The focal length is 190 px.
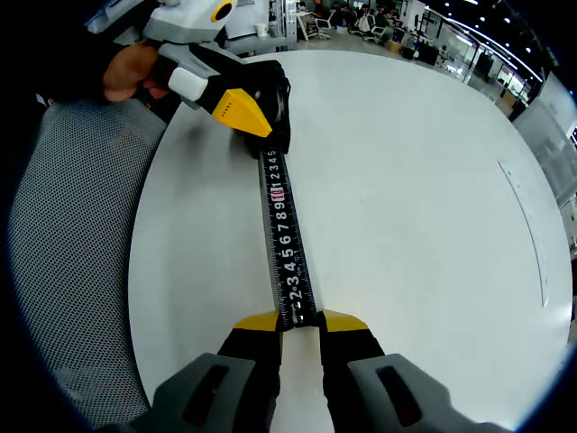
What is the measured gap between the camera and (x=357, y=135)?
19.7 centimetres

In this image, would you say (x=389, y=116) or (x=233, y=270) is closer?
(x=233, y=270)

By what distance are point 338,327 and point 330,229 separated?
83 millimetres

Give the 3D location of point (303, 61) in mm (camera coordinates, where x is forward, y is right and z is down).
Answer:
(313, 18, -353)

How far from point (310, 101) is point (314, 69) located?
142mm

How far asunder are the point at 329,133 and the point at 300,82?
151 mm

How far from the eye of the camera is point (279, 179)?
0.483 feet

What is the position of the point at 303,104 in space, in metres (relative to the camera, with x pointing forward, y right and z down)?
(0.226, 0.011, -0.161)

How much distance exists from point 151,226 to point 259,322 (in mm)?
156

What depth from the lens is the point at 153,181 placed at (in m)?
0.184

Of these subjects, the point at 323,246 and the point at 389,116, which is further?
the point at 389,116

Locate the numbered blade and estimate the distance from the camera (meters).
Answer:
(287,253), 0.123 meters

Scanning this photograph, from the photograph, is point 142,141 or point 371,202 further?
point 142,141

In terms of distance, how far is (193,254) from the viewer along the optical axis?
146 mm

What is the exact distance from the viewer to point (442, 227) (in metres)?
0.146

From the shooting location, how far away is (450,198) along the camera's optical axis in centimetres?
16.0

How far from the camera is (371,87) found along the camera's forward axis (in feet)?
0.835

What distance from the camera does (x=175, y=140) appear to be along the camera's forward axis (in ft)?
0.701
